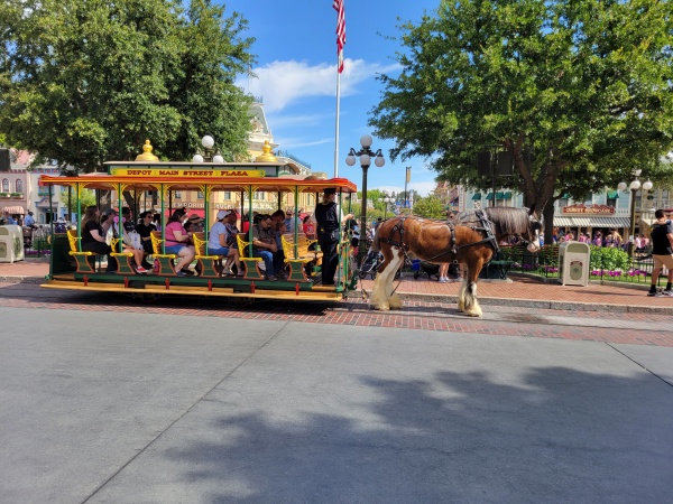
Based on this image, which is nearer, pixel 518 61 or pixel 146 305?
pixel 146 305

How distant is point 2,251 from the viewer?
15.1 metres

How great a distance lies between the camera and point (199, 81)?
56.1 feet

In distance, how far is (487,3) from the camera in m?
14.6

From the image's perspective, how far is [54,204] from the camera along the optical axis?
200 feet

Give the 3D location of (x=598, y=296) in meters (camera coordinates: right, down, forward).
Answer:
(6.29, 1.06, 11.13)

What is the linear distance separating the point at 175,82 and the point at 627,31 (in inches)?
592

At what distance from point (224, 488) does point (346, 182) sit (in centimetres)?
644

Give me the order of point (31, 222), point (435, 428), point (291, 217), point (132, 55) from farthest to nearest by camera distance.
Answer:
1. point (31, 222)
2. point (132, 55)
3. point (291, 217)
4. point (435, 428)

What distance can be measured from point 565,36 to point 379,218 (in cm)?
969

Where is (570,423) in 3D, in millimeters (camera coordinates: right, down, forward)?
(2111, 1554, 4188)

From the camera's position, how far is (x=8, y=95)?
1545 cm

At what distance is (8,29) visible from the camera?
54.4 feet

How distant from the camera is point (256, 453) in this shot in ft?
11.5

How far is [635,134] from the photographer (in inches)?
572

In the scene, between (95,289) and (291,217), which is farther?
(291,217)

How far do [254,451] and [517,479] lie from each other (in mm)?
1917

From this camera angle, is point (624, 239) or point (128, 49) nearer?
point (128, 49)

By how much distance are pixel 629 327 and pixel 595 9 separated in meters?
10.9

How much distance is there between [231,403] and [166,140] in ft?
48.5

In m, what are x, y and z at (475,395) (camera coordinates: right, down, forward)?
(1.43, 1.49, 4.79)

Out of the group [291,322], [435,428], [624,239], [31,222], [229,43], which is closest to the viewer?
[435,428]

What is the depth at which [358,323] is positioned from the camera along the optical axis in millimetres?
8125
